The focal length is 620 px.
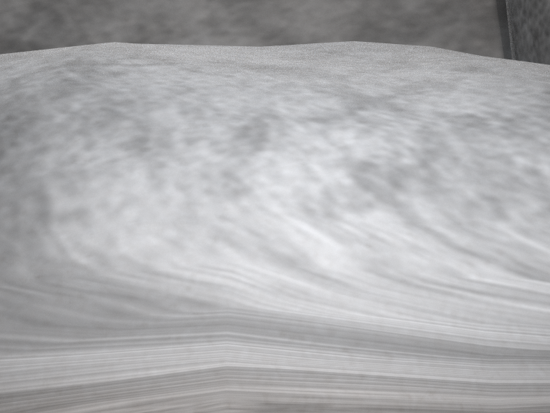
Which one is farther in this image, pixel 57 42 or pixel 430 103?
pixel 57 42

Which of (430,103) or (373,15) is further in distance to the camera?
(373,15)

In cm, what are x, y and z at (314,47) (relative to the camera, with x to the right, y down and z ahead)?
(2, -8, 31)

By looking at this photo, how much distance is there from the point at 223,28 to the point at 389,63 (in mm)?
202

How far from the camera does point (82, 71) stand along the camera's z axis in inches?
8.3

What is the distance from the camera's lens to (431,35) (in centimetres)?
42

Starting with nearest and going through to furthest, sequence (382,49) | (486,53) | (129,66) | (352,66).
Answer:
(129,66) < (352,66) < (382,49) < (486,53)

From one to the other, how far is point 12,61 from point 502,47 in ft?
1.06

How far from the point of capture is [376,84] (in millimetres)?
220

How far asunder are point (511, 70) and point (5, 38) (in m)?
0.36

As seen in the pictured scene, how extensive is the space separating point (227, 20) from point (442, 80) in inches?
9.8

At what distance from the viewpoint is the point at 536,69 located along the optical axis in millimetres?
233

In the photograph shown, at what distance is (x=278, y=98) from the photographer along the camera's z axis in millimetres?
199

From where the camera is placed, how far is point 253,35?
1.42ft

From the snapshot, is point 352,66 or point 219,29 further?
point 219,29

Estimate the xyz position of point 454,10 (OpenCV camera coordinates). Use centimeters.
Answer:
(13, -14, 42)

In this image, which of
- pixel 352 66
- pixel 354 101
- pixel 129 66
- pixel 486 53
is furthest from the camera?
pixel 486 53

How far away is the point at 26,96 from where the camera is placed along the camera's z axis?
7.7 inches

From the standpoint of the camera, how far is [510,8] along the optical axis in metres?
0.39

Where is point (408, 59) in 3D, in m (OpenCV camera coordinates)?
(0.06, -0.07, 0.27)

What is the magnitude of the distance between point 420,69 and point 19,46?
0.32m

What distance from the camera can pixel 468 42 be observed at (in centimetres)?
42

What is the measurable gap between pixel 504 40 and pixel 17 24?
13.7 inches
